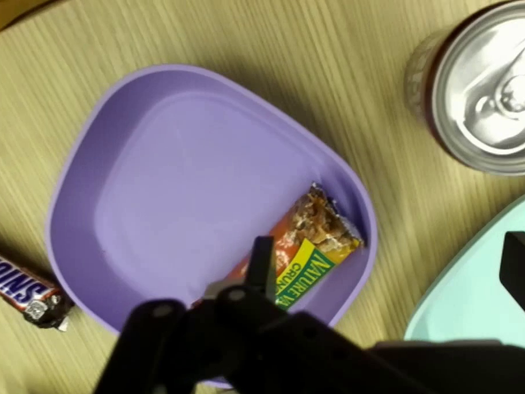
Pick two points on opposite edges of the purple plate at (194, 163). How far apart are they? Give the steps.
True size ≈ 18.7 cm
Edge pixels: (53, 201), (365, 191)
Size in pixels = √((365 − 53)² + (201 − 191)²) = 312 px
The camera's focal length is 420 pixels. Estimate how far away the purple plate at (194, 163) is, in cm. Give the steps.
Distance from the camera = focal length × true size / size in pixels = 420 × 18.7 / 312 = 25.2 cm
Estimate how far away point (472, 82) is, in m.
0.136
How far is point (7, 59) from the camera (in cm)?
26.2
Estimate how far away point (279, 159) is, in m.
0.255
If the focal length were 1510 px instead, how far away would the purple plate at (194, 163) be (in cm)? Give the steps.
Distance from the camera = focal length × true size / size in pixels = 1510 × 18.7 / 312 = 90.5 cm
